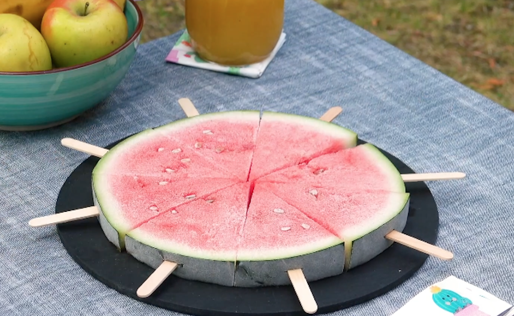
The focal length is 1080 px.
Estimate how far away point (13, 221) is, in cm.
82.0
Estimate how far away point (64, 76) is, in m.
0.881
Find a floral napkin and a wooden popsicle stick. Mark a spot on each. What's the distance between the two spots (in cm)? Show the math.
Floral napkin: pixel (196, 61), depth ≈ 105.6 cm
Wooden popsicle stick: pixel (64, 216), depth ≈ 79.1 cm
Gap across the image ≈ 16.0 cm
Depth gap = 105.6 − 79.1 = 26.5 cm
Distance = √(gap across the image² + depth gap²) = √(16.0² + 26.5²) = 31.0 cm
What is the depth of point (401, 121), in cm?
96.3
